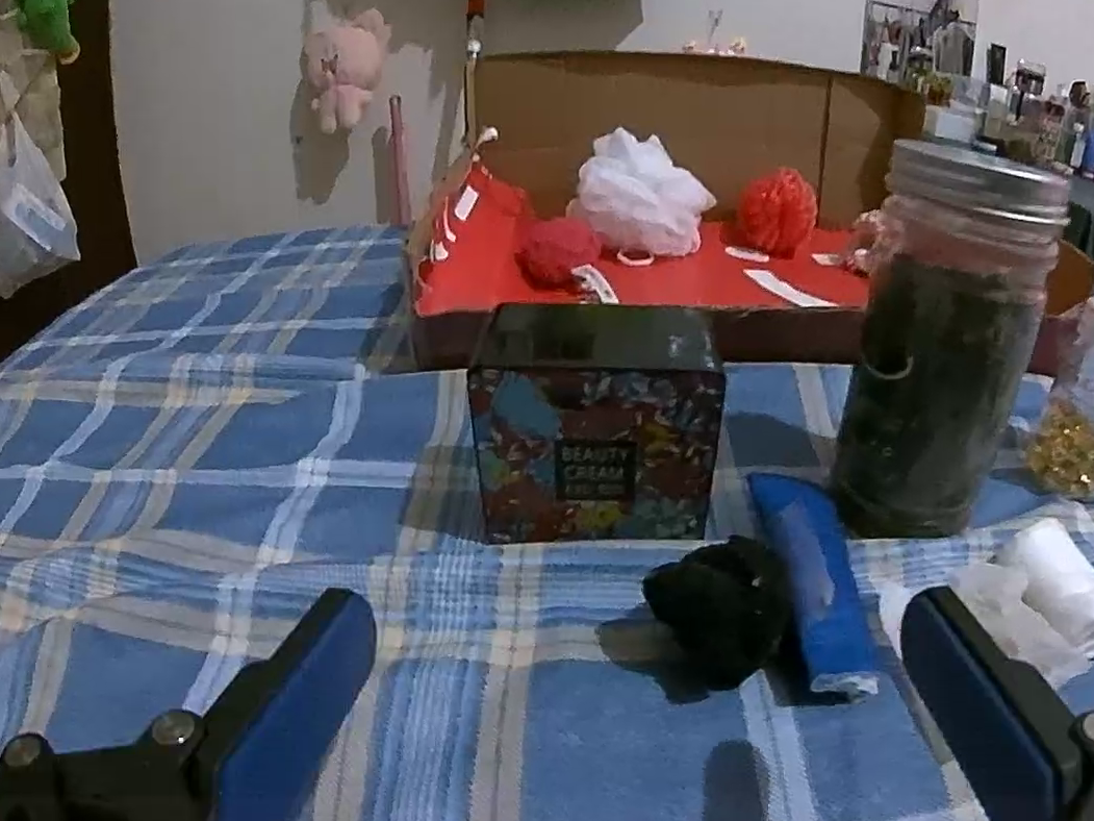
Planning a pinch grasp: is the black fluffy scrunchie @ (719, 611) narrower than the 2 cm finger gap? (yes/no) No
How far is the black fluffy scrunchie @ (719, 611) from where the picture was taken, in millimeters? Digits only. 143
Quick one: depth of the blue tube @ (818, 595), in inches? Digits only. 6.3
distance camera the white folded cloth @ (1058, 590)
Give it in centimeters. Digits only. 16.3
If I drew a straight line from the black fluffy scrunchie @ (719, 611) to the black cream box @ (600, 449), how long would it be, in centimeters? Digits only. 5.7
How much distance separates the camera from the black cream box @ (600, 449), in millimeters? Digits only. 176
